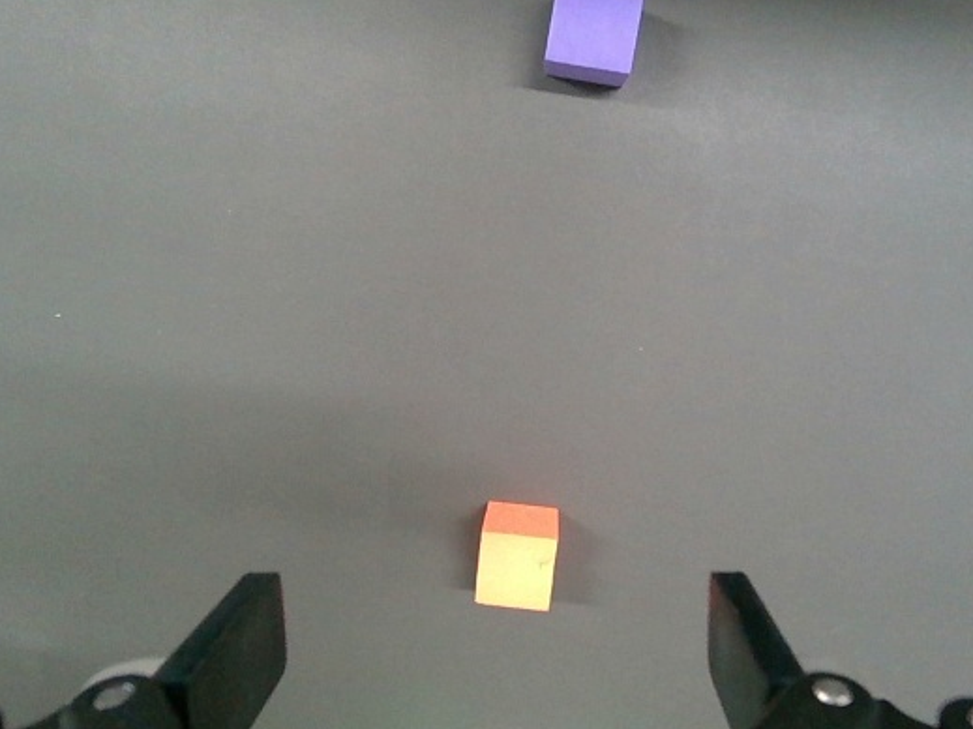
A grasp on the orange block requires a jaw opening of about 58 mm.
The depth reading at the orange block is 573 mm.
